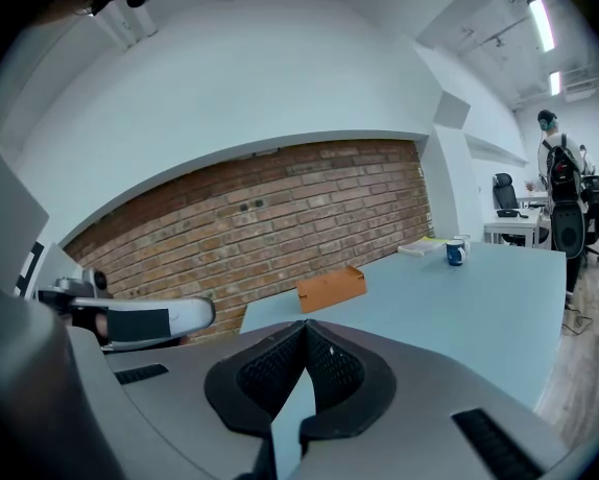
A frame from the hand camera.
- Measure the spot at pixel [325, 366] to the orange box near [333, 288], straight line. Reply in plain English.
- Estimated: 460mm.
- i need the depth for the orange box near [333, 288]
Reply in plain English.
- Roughly 515mm from the viewpoint.
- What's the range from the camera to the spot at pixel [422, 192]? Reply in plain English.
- The camera is 864mm from the spot at pixel [422, 192].
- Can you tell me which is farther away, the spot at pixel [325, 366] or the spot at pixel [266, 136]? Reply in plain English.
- It would be the spot at pixel [266, 136].
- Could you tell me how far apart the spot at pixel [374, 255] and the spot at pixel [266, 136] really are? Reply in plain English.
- About 785mm apart.
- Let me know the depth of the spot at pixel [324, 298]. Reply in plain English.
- The depth is 514mm.
